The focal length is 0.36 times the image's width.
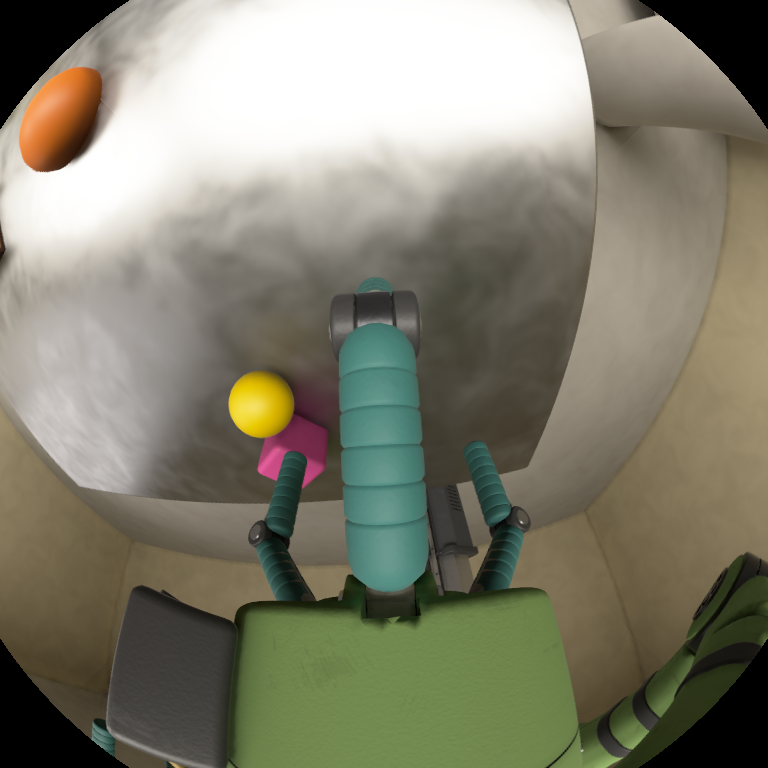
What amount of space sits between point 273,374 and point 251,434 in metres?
0.05

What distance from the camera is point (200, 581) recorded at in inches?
111.33

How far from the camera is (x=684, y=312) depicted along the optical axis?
1.14 m

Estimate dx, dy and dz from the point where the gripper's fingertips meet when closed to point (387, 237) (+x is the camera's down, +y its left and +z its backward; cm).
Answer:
(-10.9, -0.3, -3.1)

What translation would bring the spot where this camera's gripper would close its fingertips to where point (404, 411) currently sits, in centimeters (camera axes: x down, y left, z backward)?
(-1.0, -0.4, 9.0)

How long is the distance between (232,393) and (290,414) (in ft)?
0.16

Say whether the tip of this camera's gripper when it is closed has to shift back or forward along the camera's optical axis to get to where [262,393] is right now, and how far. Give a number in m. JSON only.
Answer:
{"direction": "forward", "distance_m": 0.052}

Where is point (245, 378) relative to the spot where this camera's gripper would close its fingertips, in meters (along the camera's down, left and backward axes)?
(-0.018, 0.102, -0.057)

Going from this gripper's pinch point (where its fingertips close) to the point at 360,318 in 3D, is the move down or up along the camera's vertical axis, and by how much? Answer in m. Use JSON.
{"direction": "up", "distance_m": 0.026}

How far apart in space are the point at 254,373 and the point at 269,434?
0.05 meters

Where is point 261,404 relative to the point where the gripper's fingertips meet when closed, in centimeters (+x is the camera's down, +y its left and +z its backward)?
(0.0, 8.5, -5.0)

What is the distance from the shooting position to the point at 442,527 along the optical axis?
1.787ft

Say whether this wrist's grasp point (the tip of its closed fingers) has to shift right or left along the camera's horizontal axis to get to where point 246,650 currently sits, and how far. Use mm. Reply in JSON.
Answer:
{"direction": "left", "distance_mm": 24}

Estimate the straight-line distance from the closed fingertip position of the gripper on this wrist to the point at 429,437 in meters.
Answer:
0.17

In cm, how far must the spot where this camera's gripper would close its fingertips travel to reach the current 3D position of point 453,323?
11.0

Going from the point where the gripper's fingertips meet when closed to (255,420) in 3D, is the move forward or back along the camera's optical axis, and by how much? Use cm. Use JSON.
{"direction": "forward", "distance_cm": 5.0}

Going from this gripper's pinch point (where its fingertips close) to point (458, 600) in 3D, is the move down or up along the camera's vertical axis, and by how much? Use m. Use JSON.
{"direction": "down", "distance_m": 0.019}

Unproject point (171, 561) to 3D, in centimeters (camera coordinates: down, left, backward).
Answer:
(298.8, 357.7, -301.3)

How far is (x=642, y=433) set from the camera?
80.20 inches

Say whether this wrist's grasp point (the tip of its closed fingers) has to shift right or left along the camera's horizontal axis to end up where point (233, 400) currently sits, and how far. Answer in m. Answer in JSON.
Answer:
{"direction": "left", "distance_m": 0.110}
